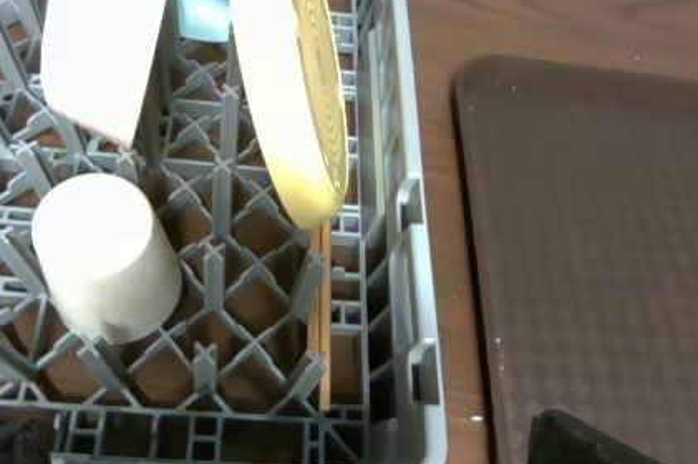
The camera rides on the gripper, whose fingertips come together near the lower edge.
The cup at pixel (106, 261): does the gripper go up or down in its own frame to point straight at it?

down

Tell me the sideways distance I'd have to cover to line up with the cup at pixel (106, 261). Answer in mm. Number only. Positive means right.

-82

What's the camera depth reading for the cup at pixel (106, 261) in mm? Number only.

253

